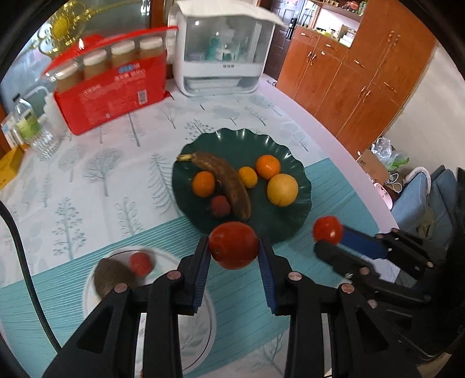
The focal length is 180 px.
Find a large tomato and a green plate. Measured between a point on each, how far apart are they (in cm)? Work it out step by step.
Large tomato: at (233, 245), depth ≈ 10.4 cm
Green plate: at (293, 215), depth ≈ 27.9 cm
Gap across the image ≈ 10.1 cm
Depth gap = 27.9 - 10.4 = 17.5 cm
Distance = √(gap across the image² + depth gap²) = √(10.1² + 17.5²) = 20.2 cm
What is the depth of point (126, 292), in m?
0.061
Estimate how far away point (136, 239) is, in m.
0.233
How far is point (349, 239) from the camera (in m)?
0.130
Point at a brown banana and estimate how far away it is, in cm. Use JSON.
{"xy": [224, 182], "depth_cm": 26.5}
